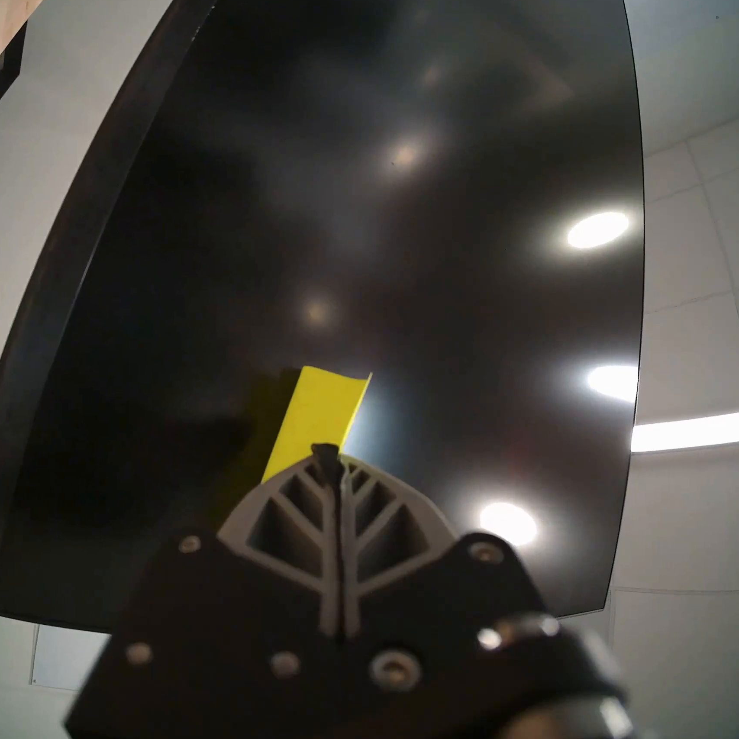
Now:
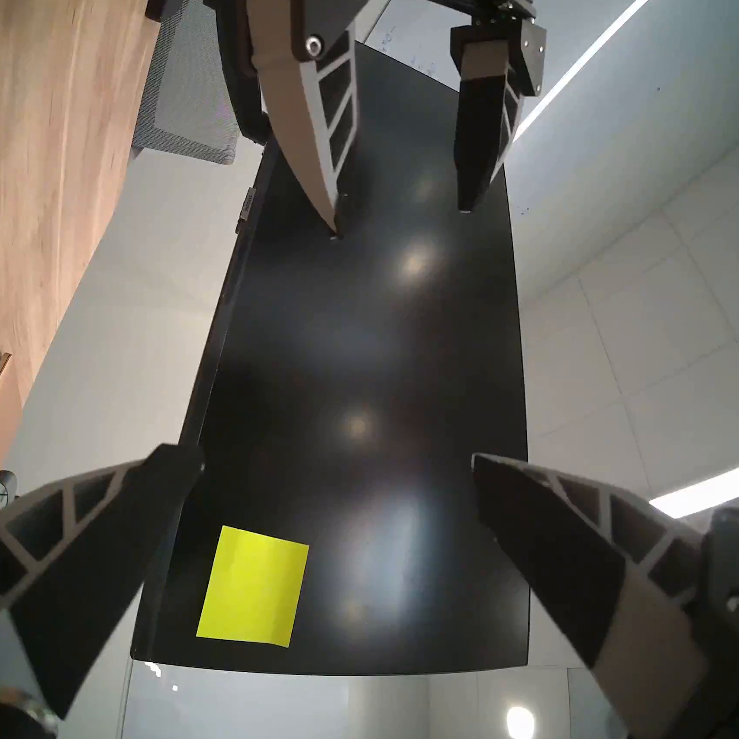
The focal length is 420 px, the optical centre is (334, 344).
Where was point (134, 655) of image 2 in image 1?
out of view
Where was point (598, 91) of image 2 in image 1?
out of view
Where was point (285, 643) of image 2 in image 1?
hidden
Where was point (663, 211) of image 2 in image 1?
[688, 144]
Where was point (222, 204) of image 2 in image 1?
hidden
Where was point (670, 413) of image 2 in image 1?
[650, 349]
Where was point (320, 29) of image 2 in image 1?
moved
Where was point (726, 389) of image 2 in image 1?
[712, 338]
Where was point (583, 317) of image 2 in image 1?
hidden
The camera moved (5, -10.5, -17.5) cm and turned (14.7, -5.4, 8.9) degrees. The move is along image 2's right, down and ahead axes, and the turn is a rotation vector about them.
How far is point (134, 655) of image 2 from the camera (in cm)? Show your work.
Same point in image 1: out of view, so can't triangulate
Estimated depth ≈ 25.7 cm
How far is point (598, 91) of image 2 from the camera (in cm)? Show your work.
Same point in image 1: out of view, so can't triangulate
Estimated depth ≈ 166.8 cm
